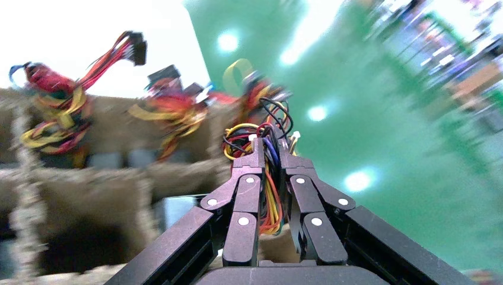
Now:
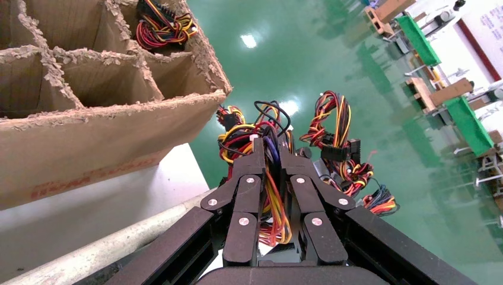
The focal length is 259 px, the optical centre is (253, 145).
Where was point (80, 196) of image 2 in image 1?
out of view
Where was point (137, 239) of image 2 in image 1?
out of view
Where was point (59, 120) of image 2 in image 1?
out of view
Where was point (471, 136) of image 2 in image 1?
out of view
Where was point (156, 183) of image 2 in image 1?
out of view
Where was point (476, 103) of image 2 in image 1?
out of view
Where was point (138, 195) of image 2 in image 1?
out of view
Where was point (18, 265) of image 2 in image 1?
out of view
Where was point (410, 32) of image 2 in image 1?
out of view
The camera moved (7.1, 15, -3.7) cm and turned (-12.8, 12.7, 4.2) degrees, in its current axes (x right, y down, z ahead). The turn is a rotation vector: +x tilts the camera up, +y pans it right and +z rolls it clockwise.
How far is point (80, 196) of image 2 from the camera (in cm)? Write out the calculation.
Same point in image 1: out of view, so can't triangulate
Depth ≈ 43.1 cm
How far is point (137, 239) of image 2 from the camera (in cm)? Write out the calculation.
Same point in image 1: out of view, so can't triangulate
Depth ≈ 28.1 cm
